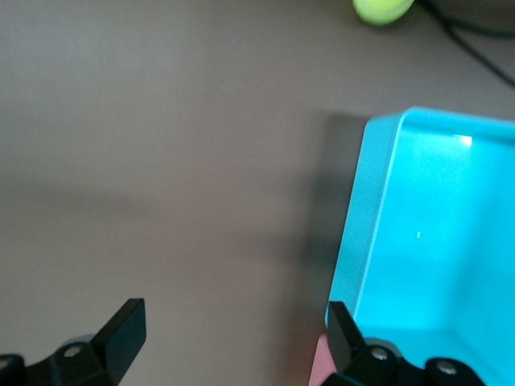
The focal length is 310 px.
- Swinging the camera right or left would put the yellow-green tennis ball closer to the centre of view. Which is it?
- Right.
- If a pan meant to centre the yellow-green tennis ball went the wrong way, which edge of the view would the yellow-green tennis ball drift toward, left or right?
- Right.
